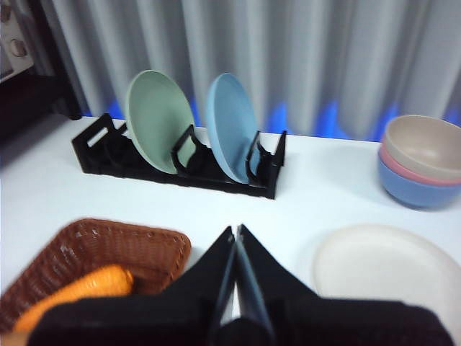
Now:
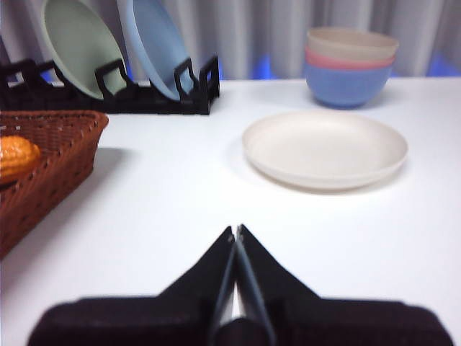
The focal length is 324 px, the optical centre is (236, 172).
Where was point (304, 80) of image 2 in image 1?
[372, 141]
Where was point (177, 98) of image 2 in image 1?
[246, 182]
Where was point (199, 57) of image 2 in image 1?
[264, 111]
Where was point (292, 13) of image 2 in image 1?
[368, 80]
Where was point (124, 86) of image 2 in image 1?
[194, 150]
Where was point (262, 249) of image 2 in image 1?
on the gripper
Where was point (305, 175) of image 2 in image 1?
hidden
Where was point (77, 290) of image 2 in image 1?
out of view
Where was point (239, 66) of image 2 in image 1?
[304, 120]
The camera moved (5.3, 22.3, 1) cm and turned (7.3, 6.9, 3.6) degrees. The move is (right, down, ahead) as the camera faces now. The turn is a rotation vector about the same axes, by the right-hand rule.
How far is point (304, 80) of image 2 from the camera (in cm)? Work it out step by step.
Match in image 1: (372, 141)
Lens distortion: small
Without the rotation = (372, 141) rotated by (-7.3, -6.9, -3.6) degrees = (327, 176)
Shift in y = 176 - 80 = 96 px
Pixels from centre = 176 - 172 = 4 px
Depth = (focal length × move down - pixels from centre × move ahead) / shift = (324 × 22.3 - 4 × 1) / 96 = (7225.2 - 4) / 96 = 7221.2 / 96 = 75.2 cm
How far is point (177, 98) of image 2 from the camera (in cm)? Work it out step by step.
Match in image 1: (246, 182)
Lens distortion: small
Without the rotation = (246, 182) rotated by (-7.3, -6.9, -3.6) degrees = (209, 224)
Shift in y = 224 - 98 = 126 px
Pixels from centre = 224 - 172 = 52 px
Depth = (focal length × move down - pixels from centre × move ahead) / shift = (324 × 22.3 - 52 × 1) / 126 = (7225.2 - 52) / 126 = 7173.2 / 126 = 56.9 cm
